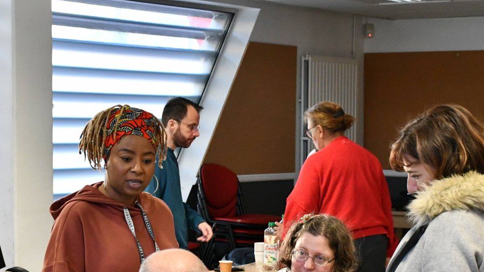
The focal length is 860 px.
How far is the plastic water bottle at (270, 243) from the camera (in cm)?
490.6
